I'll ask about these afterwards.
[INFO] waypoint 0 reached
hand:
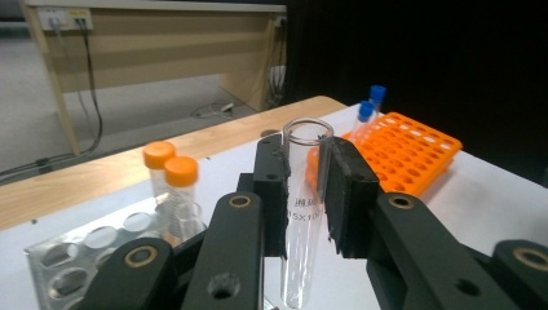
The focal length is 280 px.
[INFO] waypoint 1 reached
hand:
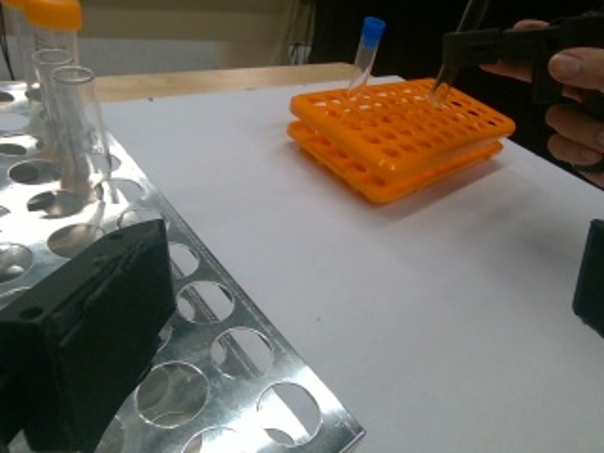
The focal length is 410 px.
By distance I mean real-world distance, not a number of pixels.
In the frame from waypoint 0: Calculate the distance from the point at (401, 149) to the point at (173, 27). ~1.37 m
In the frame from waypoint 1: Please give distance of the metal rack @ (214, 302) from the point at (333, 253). ~0.15 m
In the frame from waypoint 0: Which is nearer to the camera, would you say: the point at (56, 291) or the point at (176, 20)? The point at (56, 291)
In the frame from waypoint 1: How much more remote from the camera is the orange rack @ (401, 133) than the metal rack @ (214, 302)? ~0.22 m
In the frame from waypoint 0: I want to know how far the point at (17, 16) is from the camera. ~2.88 m
